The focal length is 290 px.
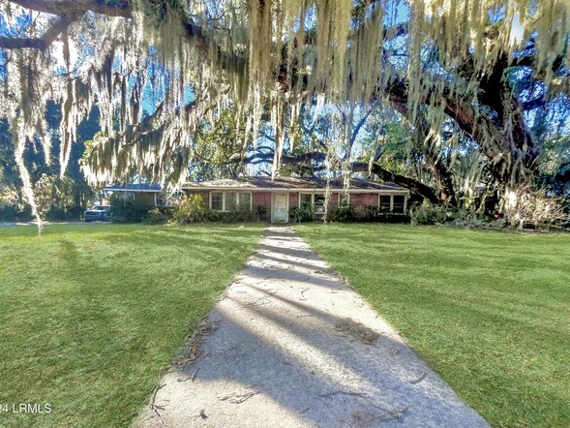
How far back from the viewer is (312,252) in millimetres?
6887

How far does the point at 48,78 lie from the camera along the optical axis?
484 centimetres

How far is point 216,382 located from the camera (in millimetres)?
1923

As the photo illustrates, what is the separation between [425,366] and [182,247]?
6186 mm

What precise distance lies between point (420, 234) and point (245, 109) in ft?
24.9

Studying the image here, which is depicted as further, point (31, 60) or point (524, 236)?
point (524, 236)

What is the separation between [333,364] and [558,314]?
115 inches

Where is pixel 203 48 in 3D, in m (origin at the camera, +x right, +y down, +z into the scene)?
(-1.42, -2.87, 4.96)

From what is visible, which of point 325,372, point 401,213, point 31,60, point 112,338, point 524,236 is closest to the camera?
point 325,372

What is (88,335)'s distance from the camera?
2.53m

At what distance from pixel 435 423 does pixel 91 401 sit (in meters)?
2.00

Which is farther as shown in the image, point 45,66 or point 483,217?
point 483,217

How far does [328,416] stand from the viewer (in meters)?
1.62

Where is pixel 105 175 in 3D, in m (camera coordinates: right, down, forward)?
(-5.46, -1.16, 8.64)

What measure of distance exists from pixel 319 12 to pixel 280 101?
10.8ft

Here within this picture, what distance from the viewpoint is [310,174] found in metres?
20.2

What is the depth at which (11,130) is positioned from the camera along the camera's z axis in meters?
4.10

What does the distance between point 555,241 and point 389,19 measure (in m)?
8.93

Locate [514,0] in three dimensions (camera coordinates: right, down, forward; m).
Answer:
(3.17, -2.95, 3.99)

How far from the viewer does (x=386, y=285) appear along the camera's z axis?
13.9 feet

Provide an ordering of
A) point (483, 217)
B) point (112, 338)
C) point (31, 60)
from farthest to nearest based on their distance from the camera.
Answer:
1. point (483, 217)
2. point (31, 60)
3. point (112, 338)

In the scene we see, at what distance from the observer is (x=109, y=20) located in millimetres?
4851

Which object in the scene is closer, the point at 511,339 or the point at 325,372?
the point at 325,372
